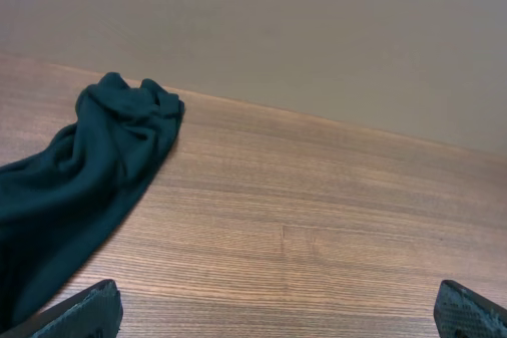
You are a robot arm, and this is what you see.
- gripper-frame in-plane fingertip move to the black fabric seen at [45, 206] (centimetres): left by 19.1, then down by 6.1
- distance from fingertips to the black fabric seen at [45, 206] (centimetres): 25.3
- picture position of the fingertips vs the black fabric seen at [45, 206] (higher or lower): lower
